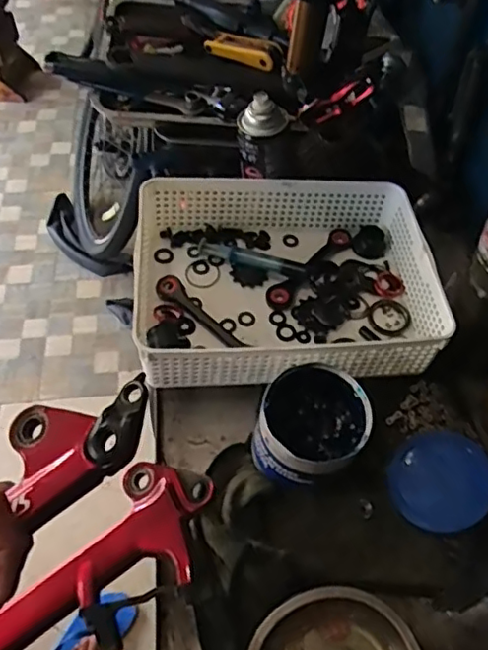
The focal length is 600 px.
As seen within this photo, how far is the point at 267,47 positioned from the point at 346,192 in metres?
0.282

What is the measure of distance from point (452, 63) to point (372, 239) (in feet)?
0.864

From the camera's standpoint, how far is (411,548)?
23.02 inches

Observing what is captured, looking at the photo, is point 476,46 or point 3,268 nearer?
point 476,46

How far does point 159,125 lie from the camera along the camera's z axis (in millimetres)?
845

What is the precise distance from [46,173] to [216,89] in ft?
4.768

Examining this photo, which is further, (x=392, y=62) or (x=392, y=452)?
(x=392, y=62)

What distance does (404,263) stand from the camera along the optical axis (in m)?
0.730

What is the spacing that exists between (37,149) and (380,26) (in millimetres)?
1527

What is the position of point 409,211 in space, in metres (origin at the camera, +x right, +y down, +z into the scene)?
(0.206, -0.141, 0.729)

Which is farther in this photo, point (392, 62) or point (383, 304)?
point (392, 62)

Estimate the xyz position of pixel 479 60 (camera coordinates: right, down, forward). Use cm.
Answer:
(28.3, -31.7, 68.5)

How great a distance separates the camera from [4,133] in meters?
2.219

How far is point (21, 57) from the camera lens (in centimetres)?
232.6

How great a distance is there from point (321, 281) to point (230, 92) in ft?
1.006

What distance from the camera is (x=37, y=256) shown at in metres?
1.898

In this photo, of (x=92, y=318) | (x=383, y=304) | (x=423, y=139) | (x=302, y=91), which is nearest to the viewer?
(x=302, y=91)

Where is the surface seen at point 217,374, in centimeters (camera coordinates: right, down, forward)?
(-2.7, 5.0, 62.6)

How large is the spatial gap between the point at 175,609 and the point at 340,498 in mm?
183

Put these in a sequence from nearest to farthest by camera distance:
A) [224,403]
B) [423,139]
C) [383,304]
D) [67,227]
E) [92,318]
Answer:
[224,403] < [383,304] < [423,139] < [92,318] < [67,227]

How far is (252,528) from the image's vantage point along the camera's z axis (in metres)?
0.588

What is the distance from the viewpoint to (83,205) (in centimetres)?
194.7

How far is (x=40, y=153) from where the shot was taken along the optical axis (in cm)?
214.9
